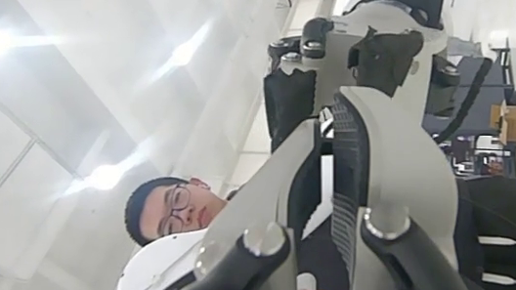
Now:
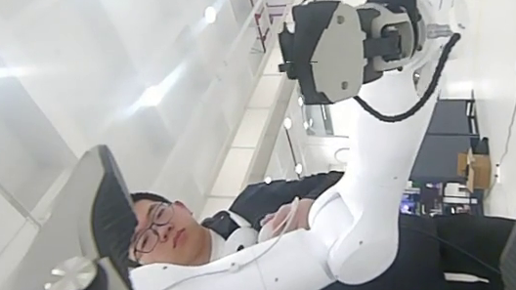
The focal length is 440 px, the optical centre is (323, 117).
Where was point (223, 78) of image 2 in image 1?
[251, 35]
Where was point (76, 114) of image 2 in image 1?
[110, 75]
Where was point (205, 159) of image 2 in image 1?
[237, 116]
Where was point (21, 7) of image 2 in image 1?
out of view
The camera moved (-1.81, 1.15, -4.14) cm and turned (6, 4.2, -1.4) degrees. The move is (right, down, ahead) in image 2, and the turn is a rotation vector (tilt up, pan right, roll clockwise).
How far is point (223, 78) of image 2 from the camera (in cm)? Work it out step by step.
In image 1: (251, 35)
Lens distortion: small
With the camera's turn undone = (251, 35) rotated by (-6, -4.2, 1.4) degrees = (220, 79)
Disparity in x = 220 − 223 = -3 px, too small to triangulate
Estimated depth ≈ 546.1 cm
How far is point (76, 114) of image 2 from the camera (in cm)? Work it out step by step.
In image 1: (110, 75)
Lens distortion: small
With the camera's turn undone = (110, 75) rotated by (-6, -4.2, 1.4) degrees = (70, 115)
Disparity in x = 70 − 76 = -6 px, too small to triangulate
Estimated depth ≈ 351.5 cm
